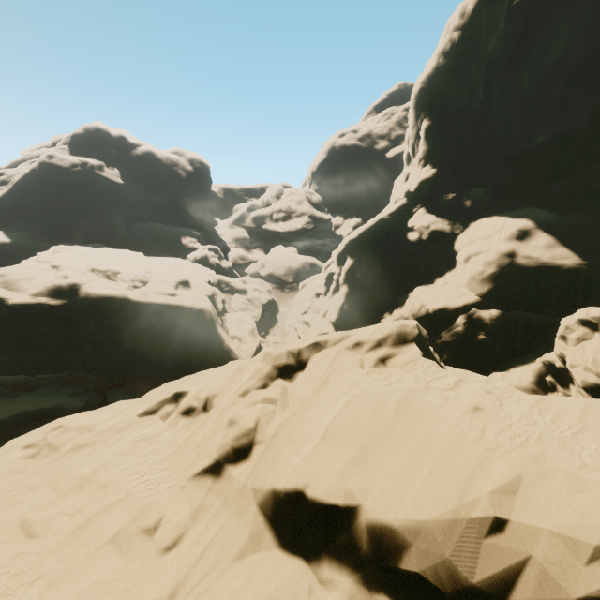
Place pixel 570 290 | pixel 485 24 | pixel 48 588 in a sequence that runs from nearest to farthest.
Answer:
pixel 48 588 < pixel 570 290 < pixel 485 24

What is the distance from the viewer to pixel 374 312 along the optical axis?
1382 inches

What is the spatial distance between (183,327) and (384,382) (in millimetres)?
30536

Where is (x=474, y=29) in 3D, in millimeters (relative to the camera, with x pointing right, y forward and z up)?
(18095, 31047, 27991)

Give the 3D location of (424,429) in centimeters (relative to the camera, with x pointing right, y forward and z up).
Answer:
(274, 662, -287)

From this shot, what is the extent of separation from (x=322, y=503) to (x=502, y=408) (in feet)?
14.8

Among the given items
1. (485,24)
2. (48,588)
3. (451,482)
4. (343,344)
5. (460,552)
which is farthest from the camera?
(485,24)

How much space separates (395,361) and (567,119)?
3789cm

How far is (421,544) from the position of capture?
5.21 meters

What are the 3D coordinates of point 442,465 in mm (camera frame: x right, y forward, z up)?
(2792, 5859, -3232)

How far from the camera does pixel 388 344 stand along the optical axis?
10812 mm

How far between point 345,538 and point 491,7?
4538cm

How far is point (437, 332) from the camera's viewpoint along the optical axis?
29.7 meters

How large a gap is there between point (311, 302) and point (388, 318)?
19300mm

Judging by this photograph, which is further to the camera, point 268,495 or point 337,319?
point 337,319

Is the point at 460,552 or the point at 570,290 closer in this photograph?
the point at 460,552

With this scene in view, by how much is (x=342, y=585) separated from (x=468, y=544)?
8.32ft

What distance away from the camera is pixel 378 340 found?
431 inches

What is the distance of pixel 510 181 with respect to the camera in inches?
1299

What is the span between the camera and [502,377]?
75.3 feet

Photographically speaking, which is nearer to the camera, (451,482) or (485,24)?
(451,482)

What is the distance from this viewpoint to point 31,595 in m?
6.73

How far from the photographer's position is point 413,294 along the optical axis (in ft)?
101
